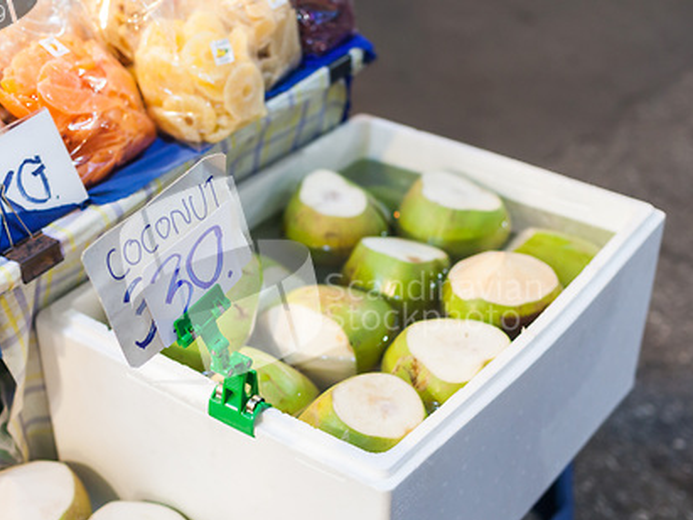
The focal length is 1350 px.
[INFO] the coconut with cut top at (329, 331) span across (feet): 0.5
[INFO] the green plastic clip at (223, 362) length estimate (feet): 0.4
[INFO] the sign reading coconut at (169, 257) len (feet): 0.6
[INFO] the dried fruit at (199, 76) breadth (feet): 0.5
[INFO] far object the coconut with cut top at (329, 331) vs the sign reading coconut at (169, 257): coconut with cut top
